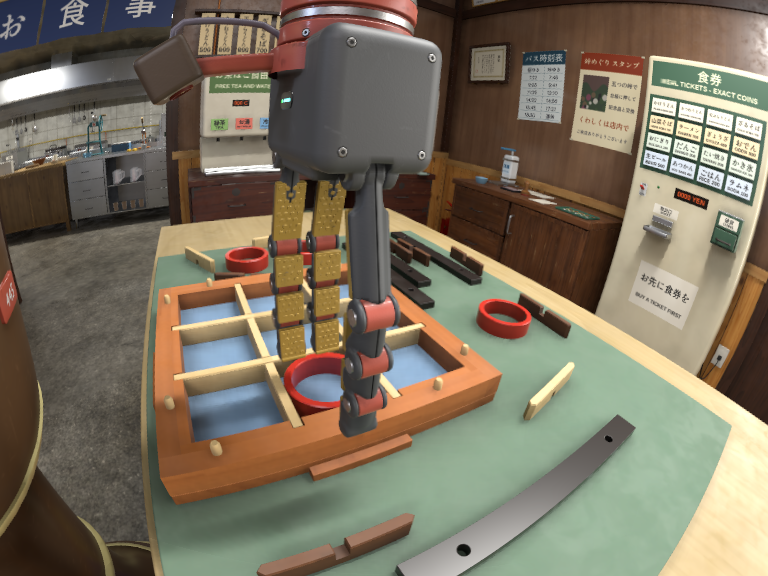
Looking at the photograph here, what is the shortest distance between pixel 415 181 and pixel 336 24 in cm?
221.9

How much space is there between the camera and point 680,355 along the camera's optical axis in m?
1.188

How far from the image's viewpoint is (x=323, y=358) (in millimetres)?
305

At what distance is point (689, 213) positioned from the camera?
42.86 inches

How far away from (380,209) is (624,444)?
30.2 centimetres

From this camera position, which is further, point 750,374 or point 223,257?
point 750,374

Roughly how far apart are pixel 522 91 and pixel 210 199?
2093 millimetres

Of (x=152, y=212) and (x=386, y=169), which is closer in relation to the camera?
(x=386, y=169)

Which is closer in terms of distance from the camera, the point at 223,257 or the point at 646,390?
the point at 646,390

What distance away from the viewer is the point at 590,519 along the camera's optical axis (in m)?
0.194

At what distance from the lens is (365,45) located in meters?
0.107

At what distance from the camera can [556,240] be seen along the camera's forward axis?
64.77 inches

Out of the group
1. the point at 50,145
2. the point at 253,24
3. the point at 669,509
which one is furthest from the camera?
the point at 50,145

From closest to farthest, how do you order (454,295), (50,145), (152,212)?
(454,295) < (152,212) < (50,145)

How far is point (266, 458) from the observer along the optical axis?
203mm

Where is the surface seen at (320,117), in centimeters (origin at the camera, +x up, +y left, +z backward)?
(5.9, 2.2, -11.5)

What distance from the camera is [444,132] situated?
279.6 cm

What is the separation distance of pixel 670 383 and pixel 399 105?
0.473 meters

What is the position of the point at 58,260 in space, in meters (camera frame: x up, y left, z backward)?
(0.252, 2.987, -2.392)

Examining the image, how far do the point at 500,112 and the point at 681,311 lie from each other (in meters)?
1.849

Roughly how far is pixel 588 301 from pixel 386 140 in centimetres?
198.4

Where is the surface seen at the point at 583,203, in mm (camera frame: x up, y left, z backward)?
(503, -1187, -1905)

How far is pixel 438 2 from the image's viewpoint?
226.4 cm
